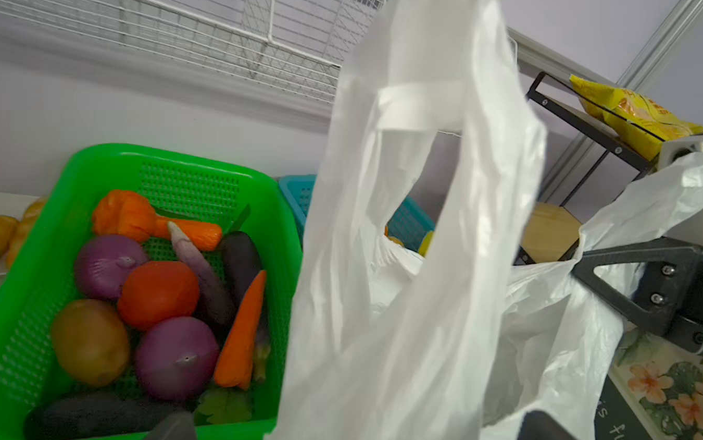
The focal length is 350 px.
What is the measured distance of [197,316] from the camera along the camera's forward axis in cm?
40.0

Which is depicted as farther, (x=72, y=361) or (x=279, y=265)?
(x=279, y=265)

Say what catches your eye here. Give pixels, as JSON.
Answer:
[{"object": "thin white crinkly plastic bag", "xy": [384, 306]}]

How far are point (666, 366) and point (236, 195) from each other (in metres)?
0.579

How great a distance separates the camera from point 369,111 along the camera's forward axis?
0.268 ft

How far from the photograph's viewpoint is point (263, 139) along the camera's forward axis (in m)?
0.547

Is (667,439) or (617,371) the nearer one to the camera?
(667,439)

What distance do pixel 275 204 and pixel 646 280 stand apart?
0.425 metres

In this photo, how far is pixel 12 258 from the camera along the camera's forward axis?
14.48 inches

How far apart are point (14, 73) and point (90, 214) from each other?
159 mm

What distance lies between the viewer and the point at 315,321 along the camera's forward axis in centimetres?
9.9

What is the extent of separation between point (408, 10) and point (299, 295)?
0.073 meters

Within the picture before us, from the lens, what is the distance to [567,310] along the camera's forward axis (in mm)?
256

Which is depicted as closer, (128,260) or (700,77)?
(128,260)

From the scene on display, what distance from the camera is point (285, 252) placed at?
1.469ft

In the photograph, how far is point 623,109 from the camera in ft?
1.473

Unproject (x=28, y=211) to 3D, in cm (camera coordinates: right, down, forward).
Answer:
(-38.2, -0.8, 41.3)

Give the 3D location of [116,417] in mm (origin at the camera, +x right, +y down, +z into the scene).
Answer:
(-197, 155, 287)
